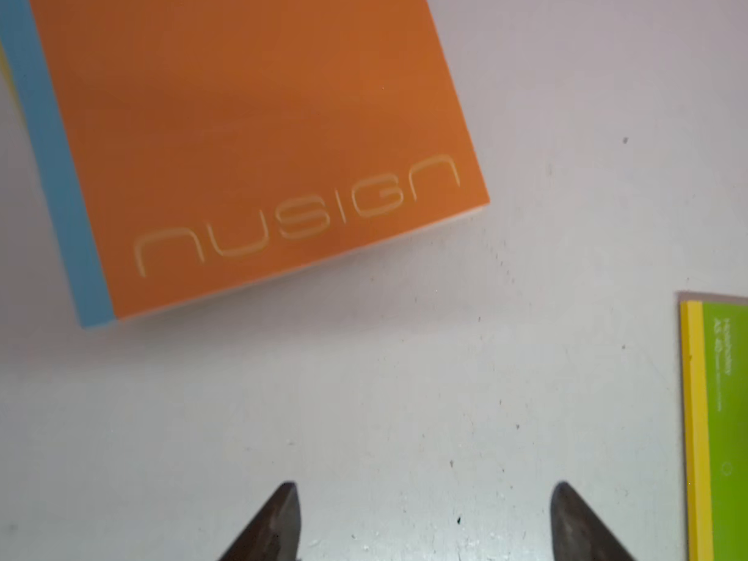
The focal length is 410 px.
> How far is the orange notebook located at [244, 104] from my fingertips?
approx. 144 mm
